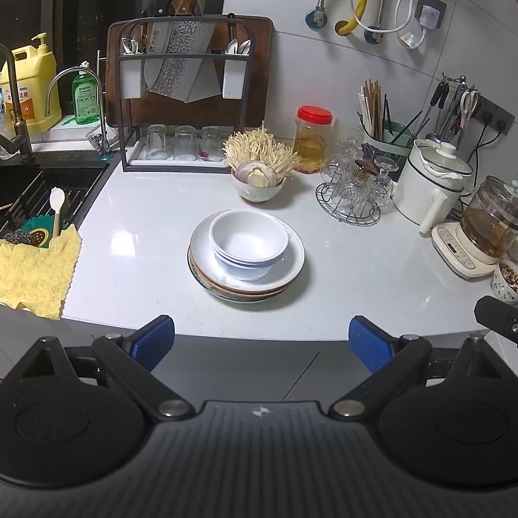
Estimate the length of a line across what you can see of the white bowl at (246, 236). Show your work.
True size: about 12.3 cm
Edges: (209, 235), (288, 240)
Size in pixels = sqrt((288 - 209)^2 + (240 - 235)^2) = 79 px
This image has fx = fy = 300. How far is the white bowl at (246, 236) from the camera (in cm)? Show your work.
Depth = focal length * true size / size in pixels = 300 * 12.3 / 79 = 46.7 cm
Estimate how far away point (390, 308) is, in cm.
50.1
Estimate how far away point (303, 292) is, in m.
0.500
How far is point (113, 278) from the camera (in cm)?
45.3
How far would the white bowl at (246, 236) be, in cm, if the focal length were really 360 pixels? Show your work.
Depth = focal length * true size / size in pixels = 360 * 12.3 / 79 = 56.1 cm
